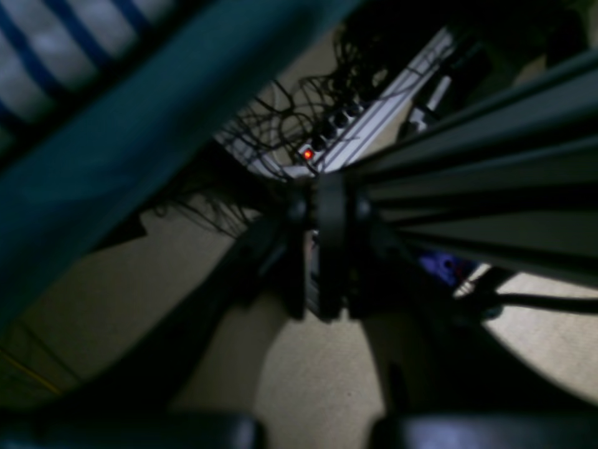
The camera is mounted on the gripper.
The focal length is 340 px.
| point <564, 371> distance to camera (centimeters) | 95.1 |
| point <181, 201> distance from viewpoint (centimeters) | 95.3 |
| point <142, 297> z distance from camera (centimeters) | 95.3 |
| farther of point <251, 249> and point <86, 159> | point <86, 159> |
